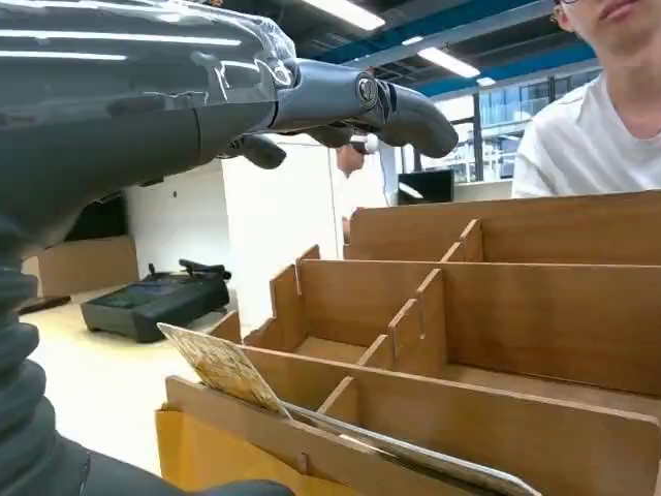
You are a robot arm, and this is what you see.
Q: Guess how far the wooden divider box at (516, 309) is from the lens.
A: 20.2 cm
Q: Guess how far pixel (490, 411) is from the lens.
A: 13.2 cm
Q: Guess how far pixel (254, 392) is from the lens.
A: 15.9 cm
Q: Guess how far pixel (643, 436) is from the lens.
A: 10.7 cm
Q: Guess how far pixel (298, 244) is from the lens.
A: 67.3 cm
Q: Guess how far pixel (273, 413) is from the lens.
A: 15.9 cm
